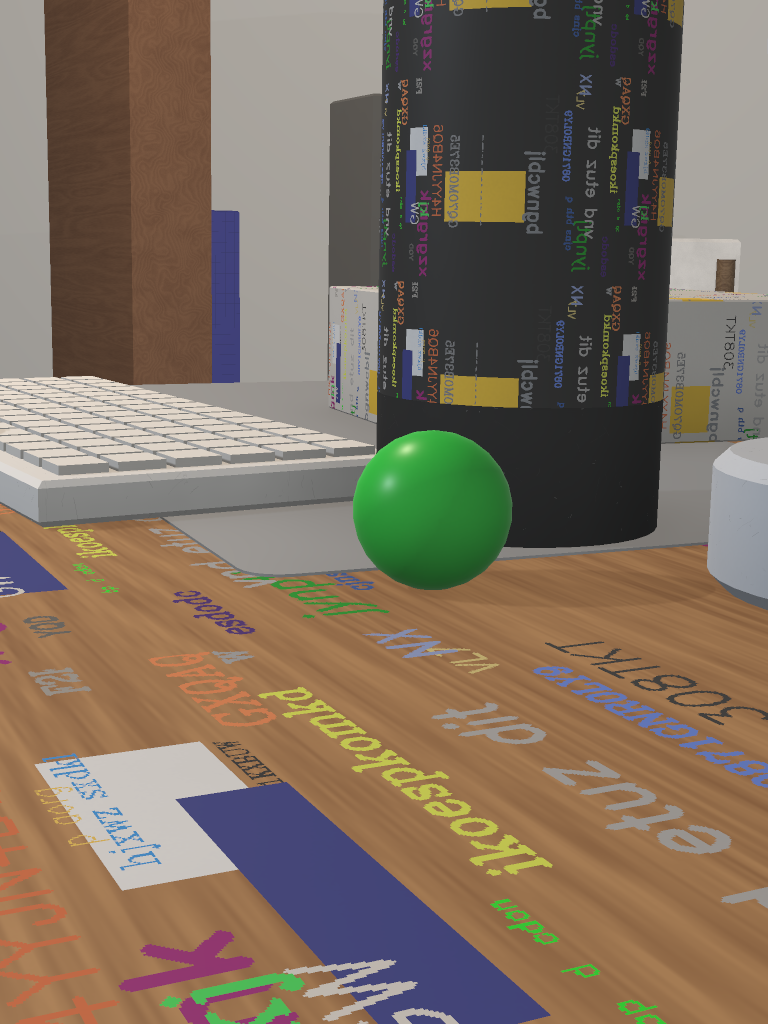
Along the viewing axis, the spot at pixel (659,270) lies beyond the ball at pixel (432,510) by 77 mm.
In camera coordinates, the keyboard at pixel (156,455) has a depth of 463 mm.
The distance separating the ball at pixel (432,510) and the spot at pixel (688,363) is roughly 327 mm.
